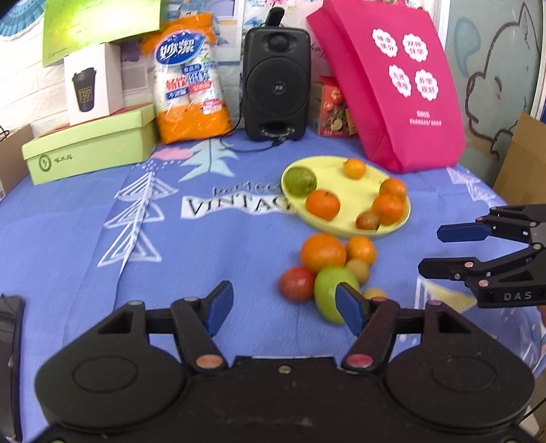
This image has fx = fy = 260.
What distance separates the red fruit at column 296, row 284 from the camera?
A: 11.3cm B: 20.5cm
B: 20.5cm
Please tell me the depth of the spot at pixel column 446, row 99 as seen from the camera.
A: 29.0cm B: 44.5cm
B: 44.5cm
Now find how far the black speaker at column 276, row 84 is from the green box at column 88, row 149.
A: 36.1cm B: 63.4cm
A: 36.1cm
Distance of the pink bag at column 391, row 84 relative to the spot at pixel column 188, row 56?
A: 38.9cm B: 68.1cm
A: 38.9cm
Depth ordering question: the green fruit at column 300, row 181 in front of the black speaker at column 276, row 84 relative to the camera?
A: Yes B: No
A: Yes
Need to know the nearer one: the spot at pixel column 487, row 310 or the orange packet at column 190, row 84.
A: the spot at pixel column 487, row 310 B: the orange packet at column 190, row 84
A: the spot at pixel column 487, row 310
